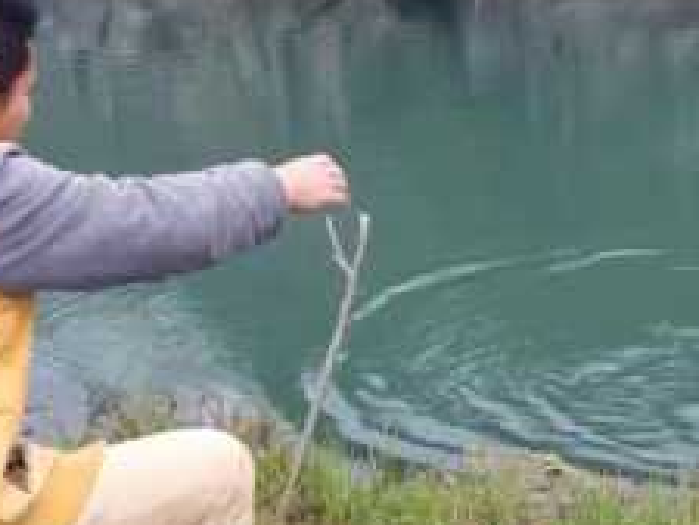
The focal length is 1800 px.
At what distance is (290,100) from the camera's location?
11.8 metres

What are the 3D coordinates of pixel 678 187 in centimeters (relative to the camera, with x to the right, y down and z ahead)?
(168, -38, 913)

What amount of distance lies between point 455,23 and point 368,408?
28.6ft

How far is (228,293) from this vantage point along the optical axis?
752 cm

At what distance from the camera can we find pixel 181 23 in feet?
49.0

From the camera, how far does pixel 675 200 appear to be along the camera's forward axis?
29.1 ft

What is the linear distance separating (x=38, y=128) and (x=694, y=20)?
555cm

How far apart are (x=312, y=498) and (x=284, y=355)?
7.68 ft

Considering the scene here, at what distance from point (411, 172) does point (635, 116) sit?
1966mm

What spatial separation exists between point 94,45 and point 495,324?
303 inches

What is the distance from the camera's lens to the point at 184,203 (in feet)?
9.19

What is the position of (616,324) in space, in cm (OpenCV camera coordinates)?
(103, 24, 691)

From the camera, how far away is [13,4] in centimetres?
284

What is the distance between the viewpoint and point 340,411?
610 cm

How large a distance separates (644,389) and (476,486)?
1.78m

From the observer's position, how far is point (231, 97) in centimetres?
1198

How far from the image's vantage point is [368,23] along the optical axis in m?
14.6

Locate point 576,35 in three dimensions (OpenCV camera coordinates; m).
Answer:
(1.73, -1.73, 13.71)
